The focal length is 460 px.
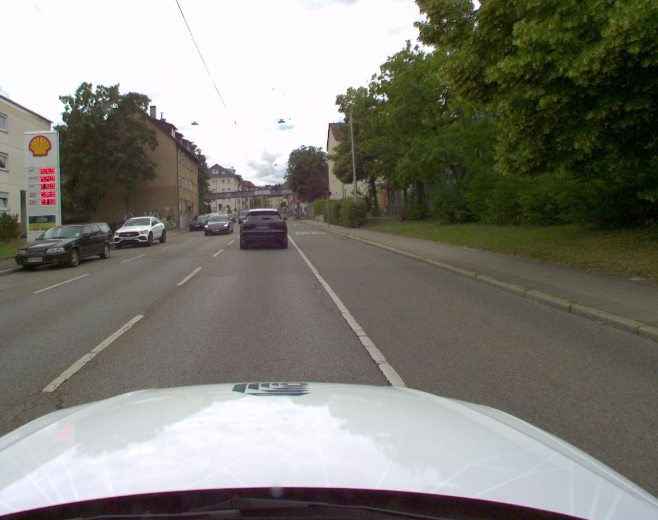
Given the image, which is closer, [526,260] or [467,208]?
[526,260]

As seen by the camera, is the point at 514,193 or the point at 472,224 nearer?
the point at 514,193

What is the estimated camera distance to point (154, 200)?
163 ft

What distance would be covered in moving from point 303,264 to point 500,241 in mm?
6161

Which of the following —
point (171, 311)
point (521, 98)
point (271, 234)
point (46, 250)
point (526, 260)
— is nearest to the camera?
point (171, 311)

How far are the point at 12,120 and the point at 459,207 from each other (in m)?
30.2

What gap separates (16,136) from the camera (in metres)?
29.7

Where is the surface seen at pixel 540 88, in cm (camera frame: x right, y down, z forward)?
(390, -322, 902)

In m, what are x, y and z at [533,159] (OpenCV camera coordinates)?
(4.87, -2.47, 11.83)

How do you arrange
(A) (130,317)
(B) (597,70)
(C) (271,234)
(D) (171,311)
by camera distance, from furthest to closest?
(C) (271,234) → (B) (597,70) → (D) (171,311) → (A) (130,317)

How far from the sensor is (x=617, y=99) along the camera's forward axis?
28.1 ft

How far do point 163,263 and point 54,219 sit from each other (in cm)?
1221

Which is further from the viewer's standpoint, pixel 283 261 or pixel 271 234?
pixel 271 234

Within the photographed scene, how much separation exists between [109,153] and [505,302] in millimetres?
47078

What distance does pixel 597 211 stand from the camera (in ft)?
47.8

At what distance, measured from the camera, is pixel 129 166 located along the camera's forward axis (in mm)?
44738

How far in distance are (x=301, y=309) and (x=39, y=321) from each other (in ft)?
13.2

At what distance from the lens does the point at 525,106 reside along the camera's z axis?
9.65 meters

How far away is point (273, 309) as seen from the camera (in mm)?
7357

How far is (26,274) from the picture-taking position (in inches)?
518

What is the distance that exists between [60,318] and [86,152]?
43865 millimetres

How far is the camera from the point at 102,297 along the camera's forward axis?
27.7ft

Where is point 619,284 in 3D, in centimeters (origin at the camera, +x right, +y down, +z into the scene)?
(456, 33, 822)
